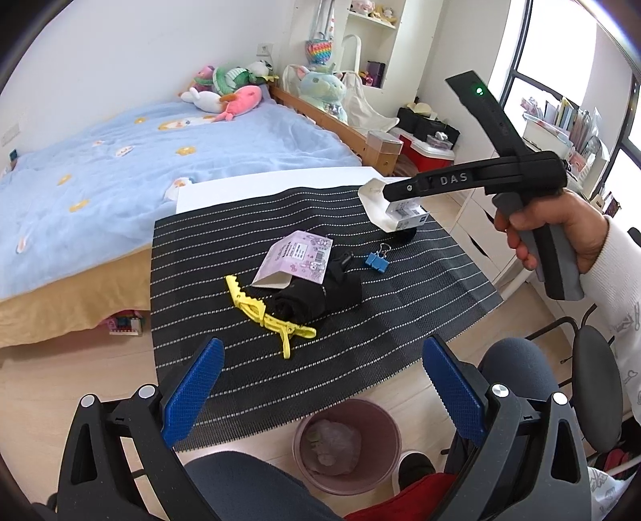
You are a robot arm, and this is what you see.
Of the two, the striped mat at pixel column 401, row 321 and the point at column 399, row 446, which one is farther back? point at column 399, row 446
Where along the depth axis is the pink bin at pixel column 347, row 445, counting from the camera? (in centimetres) 51.3
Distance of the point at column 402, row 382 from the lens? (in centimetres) 68.8
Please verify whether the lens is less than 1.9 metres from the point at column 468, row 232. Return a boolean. True
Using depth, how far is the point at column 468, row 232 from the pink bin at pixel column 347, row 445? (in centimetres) 99.4
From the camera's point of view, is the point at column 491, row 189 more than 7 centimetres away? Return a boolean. True
